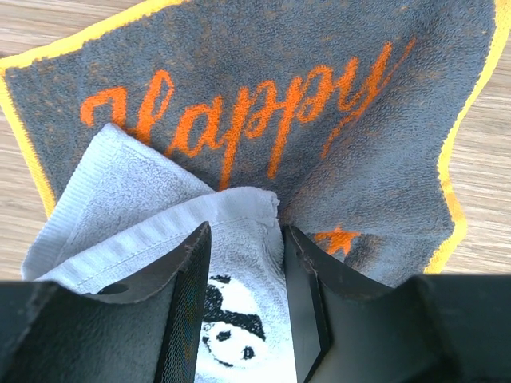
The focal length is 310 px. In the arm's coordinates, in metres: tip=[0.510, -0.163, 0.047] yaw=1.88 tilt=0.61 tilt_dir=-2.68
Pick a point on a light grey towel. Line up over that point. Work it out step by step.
Light grey towel: at (120, 217)
Going straight down, the gripper lands at: (249, 231)
Gap right in the picture ≈ -0.074 m
Gap up in the picture ≈ -0.003 m
Picture right, in the arm's axes = (cos(yaw), sin(yaw)) = (cos(1.88), sin(1.88)) = (-0.304, 0.953)
Picture up, in the arm's axes = (-sin(yaw), cos(yaw)) = (-0.953, -0.304)
Move = gap right × picture right + gap up × picture up = -0.074 × (-0.304, 0.953) + (-0.003) × (-0.953, -0.304) = (0.025, -0.070) m
Goal = tip + move = (0.510, -0.163) + (0.025, -0.070) = (0.535, -0.233) m
Distance to move = √(0.025² + (-0.070)²) = 0.074 m
Lined up before moving (within 0.02 m)? 0.074 ≥ 0.02, so no
